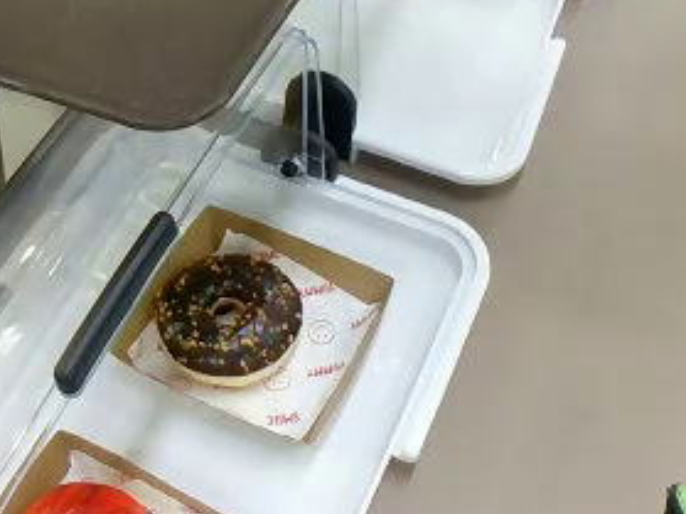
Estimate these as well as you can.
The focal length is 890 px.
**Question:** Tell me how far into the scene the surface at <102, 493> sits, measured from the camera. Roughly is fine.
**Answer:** 493mm

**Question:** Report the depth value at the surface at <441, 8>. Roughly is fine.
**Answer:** 771mm

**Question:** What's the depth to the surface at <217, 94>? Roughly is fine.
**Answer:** 398mm

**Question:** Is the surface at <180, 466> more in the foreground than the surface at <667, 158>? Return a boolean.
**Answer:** True

